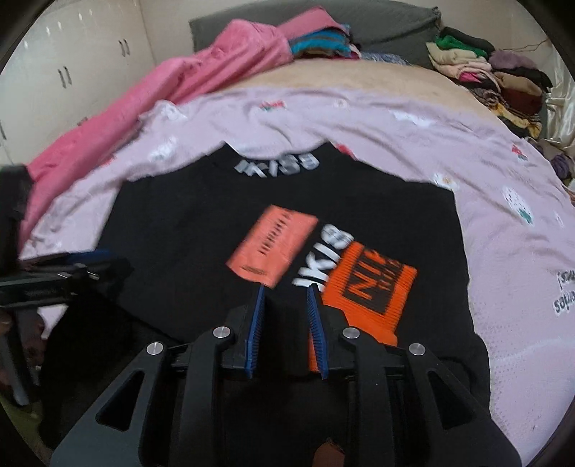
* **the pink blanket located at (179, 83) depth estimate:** 62.9 centimetres
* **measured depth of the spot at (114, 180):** 27.3 centimetres
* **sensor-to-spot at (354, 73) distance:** 70.9 centimetres
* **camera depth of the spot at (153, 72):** 53.2 centimetres
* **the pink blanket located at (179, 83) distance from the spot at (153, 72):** 12.4 centimetres
